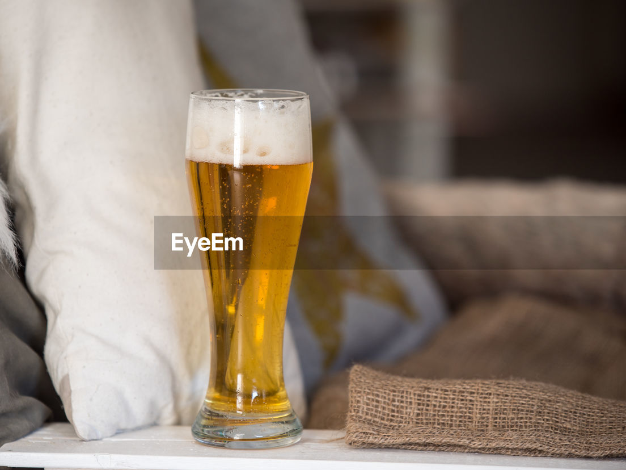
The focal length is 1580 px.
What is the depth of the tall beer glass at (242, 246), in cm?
98.4
